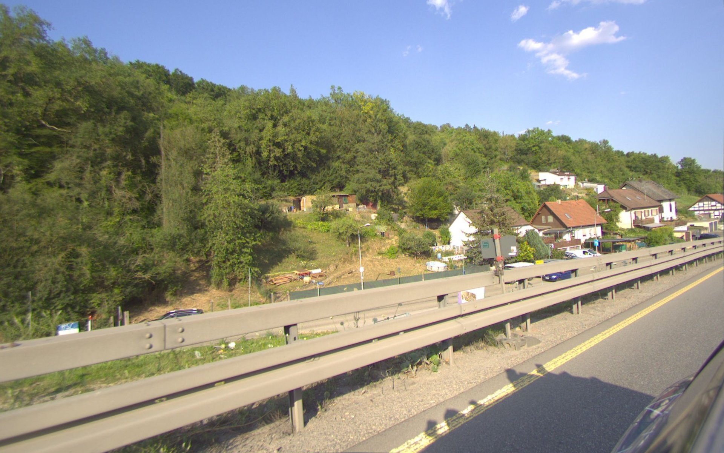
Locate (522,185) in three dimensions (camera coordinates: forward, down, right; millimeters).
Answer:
(70294, -6611, 30999)

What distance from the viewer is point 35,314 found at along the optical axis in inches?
1025

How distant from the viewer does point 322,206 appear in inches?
2328

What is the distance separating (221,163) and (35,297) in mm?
20348

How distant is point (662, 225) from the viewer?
69.5m

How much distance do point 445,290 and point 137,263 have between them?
28995 millimetres

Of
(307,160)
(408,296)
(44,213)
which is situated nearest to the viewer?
(44,213)

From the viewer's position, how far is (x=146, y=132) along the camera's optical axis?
40133mm

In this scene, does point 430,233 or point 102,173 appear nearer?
point 102,173

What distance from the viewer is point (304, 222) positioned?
5511 centimetres

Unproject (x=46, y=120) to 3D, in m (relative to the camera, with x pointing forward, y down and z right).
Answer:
(39.77, -10.37, -33.04)

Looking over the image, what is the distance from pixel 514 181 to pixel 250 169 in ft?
162

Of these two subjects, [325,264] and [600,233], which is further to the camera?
[600,233]

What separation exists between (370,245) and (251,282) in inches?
827

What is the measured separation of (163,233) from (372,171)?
3708 cm

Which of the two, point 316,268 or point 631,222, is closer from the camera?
point 316,268

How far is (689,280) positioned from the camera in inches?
393

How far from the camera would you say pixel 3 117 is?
41.0 metres

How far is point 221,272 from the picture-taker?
3688 cm

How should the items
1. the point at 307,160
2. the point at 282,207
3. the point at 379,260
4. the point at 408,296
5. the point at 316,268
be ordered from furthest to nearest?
the point at 307,160, the point at 282,207, the point at 379,260, the point at 316,268, the point at 408,296

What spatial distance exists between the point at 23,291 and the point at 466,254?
44.2 meters

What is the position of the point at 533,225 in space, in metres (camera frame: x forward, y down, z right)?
(61.04, 0.50, 28.65)

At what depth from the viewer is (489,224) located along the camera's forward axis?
4794 cm
